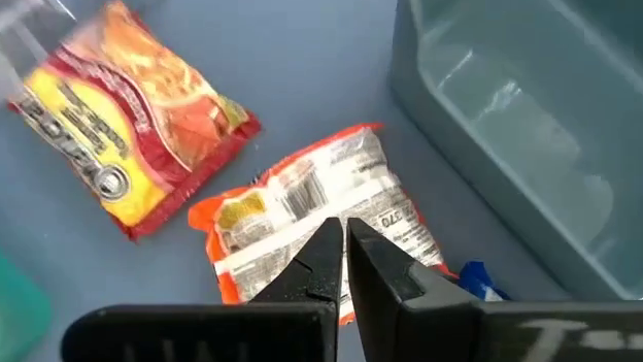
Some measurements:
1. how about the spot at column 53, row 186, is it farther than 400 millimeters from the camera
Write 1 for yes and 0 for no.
0
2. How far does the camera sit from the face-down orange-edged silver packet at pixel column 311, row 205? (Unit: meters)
Roughly 0.205 meters from the viewpoint.
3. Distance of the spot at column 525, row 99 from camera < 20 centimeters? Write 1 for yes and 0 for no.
0
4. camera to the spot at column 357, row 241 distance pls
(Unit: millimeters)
Around 87 millimeters.
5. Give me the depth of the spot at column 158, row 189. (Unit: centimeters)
About 21.4 centimeters.
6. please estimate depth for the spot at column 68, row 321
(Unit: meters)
Close to 0.223 meters.
